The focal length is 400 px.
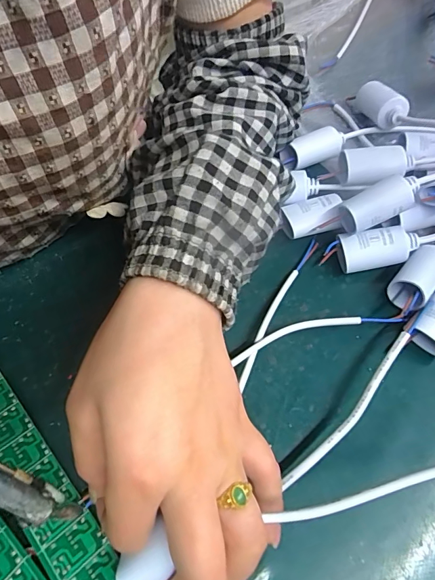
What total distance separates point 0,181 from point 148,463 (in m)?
0.144

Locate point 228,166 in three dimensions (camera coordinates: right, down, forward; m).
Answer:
(0.005, -0.063, 0.204)

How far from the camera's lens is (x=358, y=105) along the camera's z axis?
0.358 meters

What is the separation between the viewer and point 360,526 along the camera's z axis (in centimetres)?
22.9

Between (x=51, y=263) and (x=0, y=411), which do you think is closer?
(x=0, y=411)

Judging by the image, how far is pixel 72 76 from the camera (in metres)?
0.167

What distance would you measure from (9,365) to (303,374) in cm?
19.4

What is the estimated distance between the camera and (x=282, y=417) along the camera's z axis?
10.03 inches

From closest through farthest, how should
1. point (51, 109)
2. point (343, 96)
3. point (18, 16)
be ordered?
point (18, 16)
point (51, 109)
point (343, 96)

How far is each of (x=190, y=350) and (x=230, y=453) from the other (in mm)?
51

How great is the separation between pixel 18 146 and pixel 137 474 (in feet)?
0.494

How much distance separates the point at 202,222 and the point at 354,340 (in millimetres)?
142

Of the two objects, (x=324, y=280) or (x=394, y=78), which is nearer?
(x=324, y=280)

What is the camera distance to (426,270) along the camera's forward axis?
282 mm

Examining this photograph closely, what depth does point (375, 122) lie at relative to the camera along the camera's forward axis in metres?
0.341

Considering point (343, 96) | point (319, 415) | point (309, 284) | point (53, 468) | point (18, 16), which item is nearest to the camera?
point (18, 16)

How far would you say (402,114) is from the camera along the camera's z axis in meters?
0.323

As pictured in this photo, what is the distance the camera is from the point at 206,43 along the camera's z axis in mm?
263

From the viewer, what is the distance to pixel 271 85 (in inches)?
10.55

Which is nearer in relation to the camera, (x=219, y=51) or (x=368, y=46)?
(x=219, y=51)

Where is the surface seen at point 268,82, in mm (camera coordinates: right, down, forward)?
(34, -138, 267)

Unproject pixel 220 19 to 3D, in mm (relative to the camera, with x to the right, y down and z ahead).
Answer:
(2, -172, 252)
